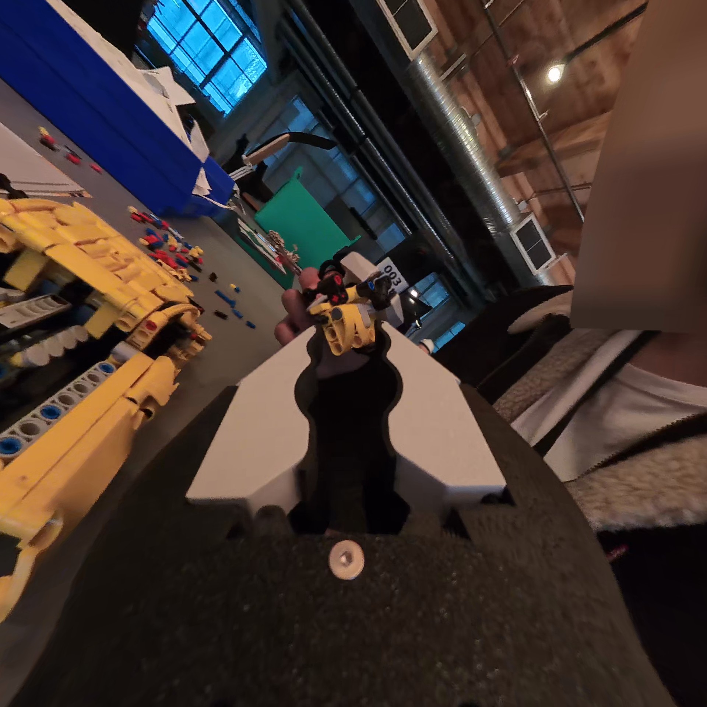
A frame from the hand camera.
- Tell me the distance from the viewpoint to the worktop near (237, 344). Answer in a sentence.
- The estimated depth of the worktop near (237, 344) from the camera is 33.8 centimeters.
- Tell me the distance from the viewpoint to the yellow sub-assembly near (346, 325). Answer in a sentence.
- The estimated depth of the yellow sub-assembly near (346, 325) from the camera is 13.4 centimeters.
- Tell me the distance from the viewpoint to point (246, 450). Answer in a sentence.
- The estimated depth of point (246, 450) from the camera is 7.3 centimeters.
